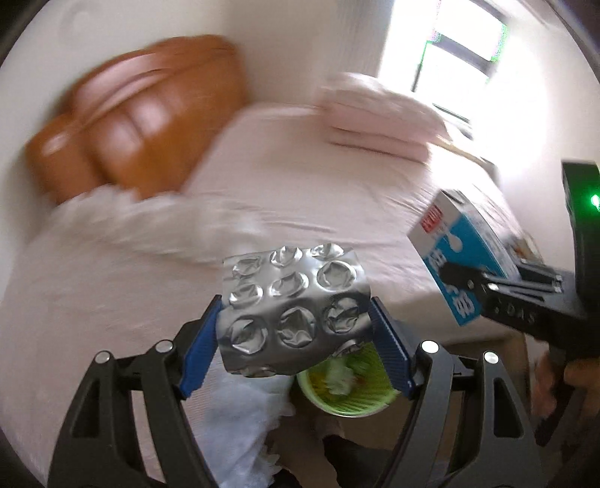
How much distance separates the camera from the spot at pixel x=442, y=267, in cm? Roughly 17.5 cm.
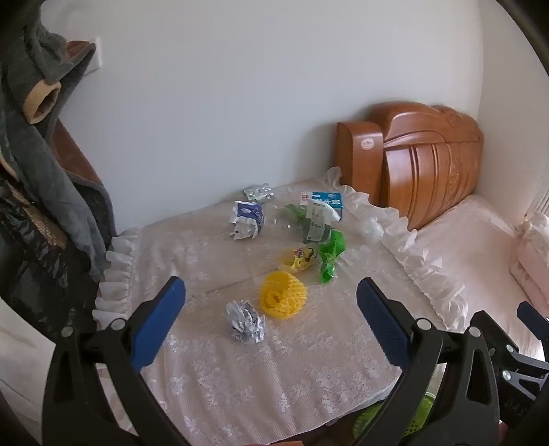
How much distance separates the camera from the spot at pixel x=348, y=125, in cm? Roughly 53.0 cm.
